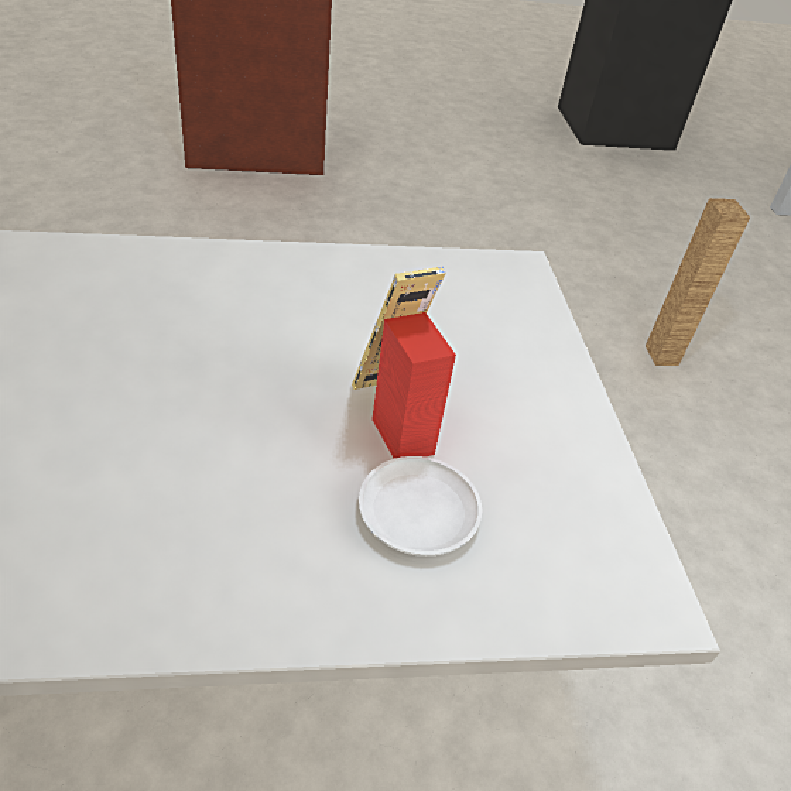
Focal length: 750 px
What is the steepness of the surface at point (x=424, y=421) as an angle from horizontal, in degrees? 90 degrees
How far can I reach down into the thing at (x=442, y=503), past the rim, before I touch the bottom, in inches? 0.5 inches
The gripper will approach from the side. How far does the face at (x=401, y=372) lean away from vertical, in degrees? 0 degrees
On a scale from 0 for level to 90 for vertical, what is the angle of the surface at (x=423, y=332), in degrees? 0 degrees
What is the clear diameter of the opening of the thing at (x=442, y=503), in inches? 5.4 inches
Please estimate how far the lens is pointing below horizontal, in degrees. 43 degrees
